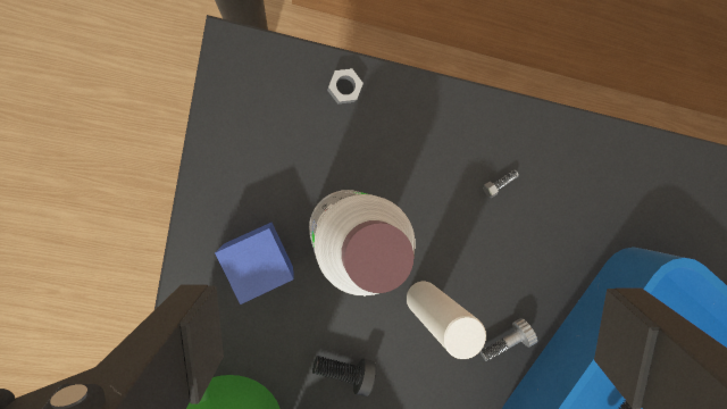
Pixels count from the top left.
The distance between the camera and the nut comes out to 0.274 meters.
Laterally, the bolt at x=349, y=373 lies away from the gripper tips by 0.022 meters left.
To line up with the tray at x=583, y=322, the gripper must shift right.
